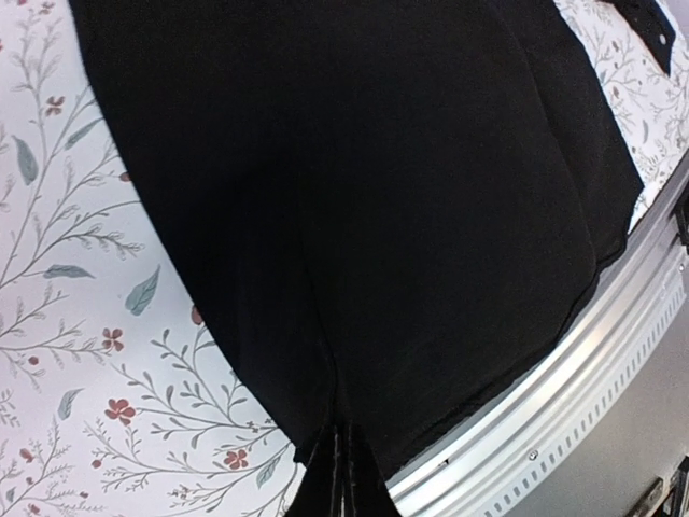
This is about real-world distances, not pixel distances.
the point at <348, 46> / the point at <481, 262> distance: 0.15 metres.
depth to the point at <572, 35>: 0.23 metres.
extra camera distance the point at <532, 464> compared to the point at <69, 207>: 0.09 metres.
